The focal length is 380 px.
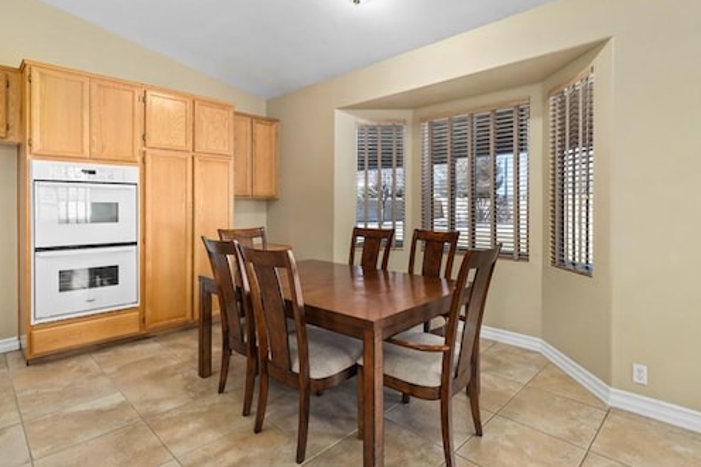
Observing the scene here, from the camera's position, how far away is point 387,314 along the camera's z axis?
1727mm

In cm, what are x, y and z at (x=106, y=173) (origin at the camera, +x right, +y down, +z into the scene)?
(-207, -52, 330)

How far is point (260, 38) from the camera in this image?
360cm

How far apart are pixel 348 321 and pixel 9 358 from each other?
3.22 metres

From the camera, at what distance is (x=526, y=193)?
332 centimetres

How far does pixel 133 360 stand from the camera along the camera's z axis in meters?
3.21

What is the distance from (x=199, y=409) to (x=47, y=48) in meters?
3.39

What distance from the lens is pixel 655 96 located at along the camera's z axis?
2.16 meters

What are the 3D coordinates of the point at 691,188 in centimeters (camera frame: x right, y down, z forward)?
(193, -25, 208)

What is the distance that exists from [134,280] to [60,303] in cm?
54

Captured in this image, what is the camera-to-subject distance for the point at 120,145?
3.36 m

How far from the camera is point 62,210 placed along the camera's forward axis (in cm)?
311

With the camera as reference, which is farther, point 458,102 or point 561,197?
point 458,102

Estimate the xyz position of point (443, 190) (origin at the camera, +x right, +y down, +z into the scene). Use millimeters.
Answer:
(957, -450, 3865)

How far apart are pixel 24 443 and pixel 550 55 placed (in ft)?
12.9

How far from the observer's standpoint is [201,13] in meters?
3.30

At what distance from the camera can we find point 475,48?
9.63 feet

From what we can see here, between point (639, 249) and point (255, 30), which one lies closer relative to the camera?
point (639, 249)

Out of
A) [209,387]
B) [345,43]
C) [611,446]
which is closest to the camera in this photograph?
[611,446]

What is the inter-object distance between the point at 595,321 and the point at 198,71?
4.57 meters

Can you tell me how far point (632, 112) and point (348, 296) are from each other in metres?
2.05

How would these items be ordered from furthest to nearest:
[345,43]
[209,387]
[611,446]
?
[345,43] → [209,387] → [611,446]

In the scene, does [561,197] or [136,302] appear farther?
[136,302]
